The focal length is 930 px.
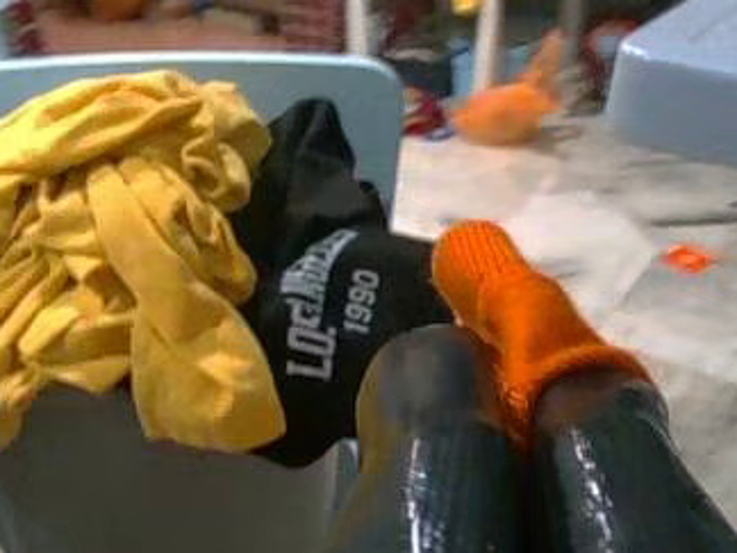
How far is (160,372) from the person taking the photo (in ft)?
1.507

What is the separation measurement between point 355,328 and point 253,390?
0.094 meters

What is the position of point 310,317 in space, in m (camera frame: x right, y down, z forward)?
(-0.032, 0.023, 0.518)

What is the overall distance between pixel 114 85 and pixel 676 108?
333 mm

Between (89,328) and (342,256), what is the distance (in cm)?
15.6

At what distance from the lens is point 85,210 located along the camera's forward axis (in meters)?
0.499

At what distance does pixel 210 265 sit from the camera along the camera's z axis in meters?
0.494

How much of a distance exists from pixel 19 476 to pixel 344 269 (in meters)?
0.226

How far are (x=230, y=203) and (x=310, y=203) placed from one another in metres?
0.087

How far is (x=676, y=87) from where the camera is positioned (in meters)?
0.404

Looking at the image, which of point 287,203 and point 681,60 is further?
point 287,203

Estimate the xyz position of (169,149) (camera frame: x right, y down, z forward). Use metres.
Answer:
(-0.108, -0.069, 0.518)

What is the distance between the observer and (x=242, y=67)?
773 mm

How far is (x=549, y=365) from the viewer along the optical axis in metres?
0.081

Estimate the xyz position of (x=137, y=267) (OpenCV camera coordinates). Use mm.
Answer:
(-114, -4, 473)

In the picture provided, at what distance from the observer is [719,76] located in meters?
0.391

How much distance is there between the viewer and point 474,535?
0.063 m

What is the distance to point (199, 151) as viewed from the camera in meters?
0.521

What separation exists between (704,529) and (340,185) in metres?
0.580
